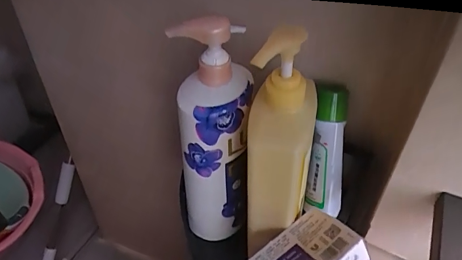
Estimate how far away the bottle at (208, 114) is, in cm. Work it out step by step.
Endpoints: (204, 17), (230, 237)
Physical size: about 24.0 cm
Size in pixels = sqrt((230 - 204)^2 + (237 - 17)^2) = 222 px
Focal length: about 400 px
Distance = focal length * physical size / size in pixels = 400 * 24.0 / 222 = 43.2 cm
